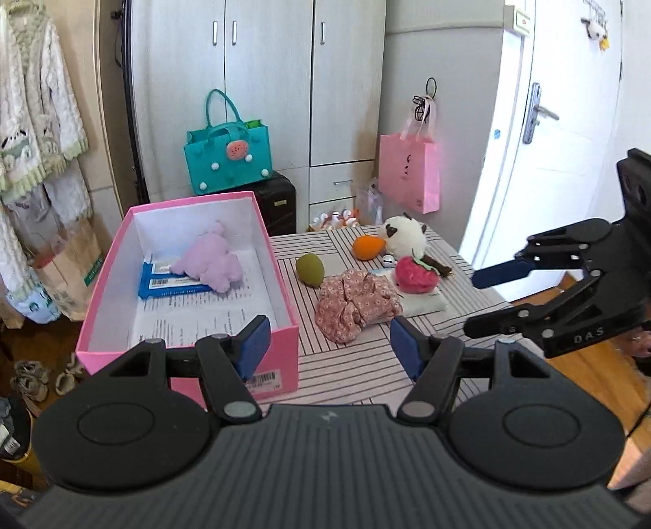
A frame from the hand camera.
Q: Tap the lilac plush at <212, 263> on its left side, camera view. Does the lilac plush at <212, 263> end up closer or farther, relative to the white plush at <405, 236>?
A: Closer
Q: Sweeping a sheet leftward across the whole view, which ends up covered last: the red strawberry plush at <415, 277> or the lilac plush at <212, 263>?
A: The lilac plush
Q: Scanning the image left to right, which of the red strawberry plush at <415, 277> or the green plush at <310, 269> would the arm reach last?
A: The red strawberry plush
